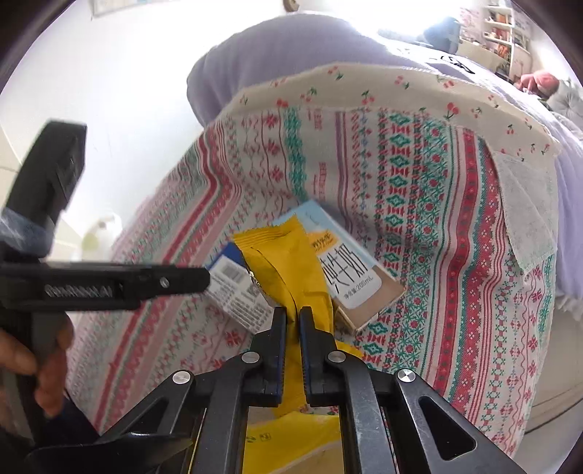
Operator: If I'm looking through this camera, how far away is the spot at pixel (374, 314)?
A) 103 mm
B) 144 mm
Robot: B
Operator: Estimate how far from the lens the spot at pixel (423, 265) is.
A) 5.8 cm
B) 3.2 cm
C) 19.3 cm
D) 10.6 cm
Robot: C
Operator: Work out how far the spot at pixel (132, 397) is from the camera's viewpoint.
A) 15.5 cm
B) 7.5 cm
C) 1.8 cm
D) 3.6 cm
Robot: A
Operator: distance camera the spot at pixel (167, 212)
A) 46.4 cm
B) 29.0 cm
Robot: B
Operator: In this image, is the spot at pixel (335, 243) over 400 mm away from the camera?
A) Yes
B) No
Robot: B
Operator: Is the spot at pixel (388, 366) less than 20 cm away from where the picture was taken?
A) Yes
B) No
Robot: A
